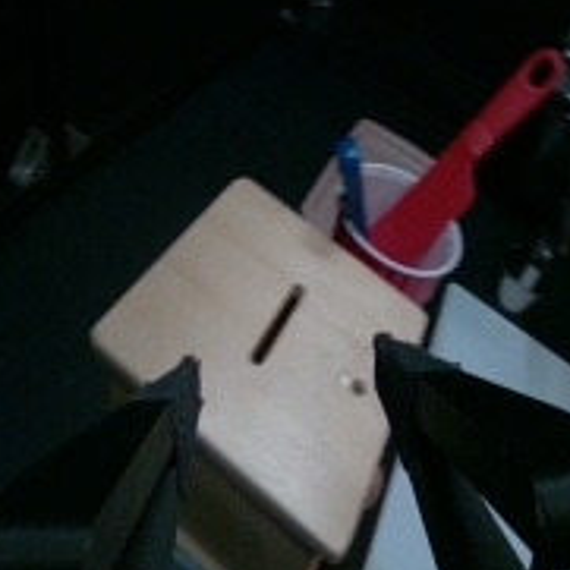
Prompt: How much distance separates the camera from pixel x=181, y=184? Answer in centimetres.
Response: 50.7

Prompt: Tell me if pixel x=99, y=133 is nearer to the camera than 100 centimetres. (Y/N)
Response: Y

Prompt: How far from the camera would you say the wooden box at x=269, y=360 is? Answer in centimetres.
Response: 27.3

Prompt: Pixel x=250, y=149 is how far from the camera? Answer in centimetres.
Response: 56.7

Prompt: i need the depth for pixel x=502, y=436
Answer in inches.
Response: 3.4

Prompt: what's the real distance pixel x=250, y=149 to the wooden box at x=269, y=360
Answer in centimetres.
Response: 33.1

